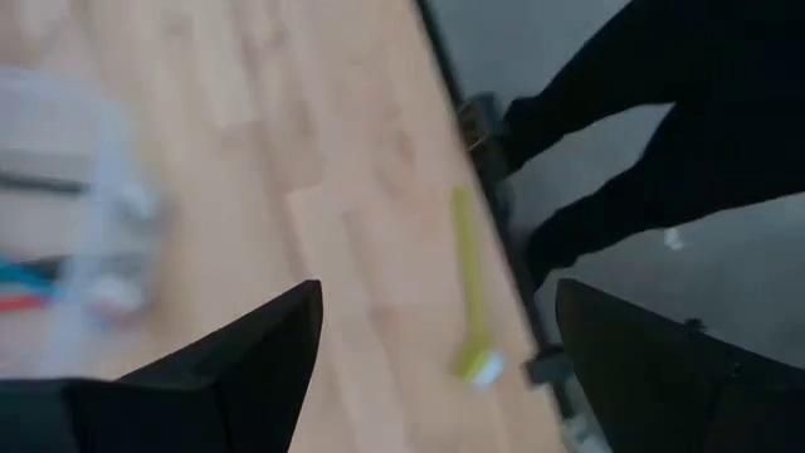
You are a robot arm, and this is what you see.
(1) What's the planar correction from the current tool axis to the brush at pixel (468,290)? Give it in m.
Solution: right: 0.05; down: 0.14
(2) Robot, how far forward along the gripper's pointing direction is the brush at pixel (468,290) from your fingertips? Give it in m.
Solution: 0.28
